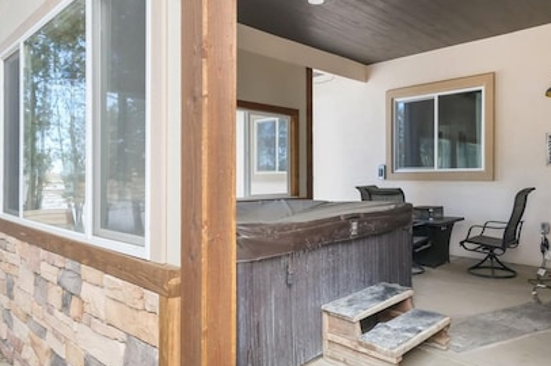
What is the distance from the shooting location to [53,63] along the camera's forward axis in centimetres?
244

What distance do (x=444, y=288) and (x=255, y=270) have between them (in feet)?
8.58

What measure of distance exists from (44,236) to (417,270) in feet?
12.5

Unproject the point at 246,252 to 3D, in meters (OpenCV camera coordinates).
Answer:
(-0.14, 0.37, 2.18)

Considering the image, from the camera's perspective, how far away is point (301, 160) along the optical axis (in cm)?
608

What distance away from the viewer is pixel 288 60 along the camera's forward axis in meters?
5.70

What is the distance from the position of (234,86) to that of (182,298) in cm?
73

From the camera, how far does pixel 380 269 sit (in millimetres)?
3162

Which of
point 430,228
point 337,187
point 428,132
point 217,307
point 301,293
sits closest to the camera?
point 217,307

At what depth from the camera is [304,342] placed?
250 cm

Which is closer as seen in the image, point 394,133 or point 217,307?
point 217,307

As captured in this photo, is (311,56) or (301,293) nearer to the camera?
(301,293)

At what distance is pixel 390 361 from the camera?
216cm

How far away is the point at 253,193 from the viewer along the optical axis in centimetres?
617

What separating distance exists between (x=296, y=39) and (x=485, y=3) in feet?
8.41

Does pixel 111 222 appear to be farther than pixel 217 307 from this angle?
Yes

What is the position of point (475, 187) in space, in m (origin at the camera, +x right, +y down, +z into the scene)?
(2.82, 0.07, 5.21)

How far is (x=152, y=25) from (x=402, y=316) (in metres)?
2.24

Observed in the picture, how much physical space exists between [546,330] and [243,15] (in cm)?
447

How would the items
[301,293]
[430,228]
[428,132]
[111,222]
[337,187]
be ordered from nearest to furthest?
[111,222]
[301,293]
[430,228]
[428,132]
[337,187]

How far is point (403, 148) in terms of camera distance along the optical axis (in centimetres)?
621

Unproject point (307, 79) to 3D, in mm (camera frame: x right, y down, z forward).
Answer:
(526, -1637, 6148)

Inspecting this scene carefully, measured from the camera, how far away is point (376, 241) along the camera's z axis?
3136 mm
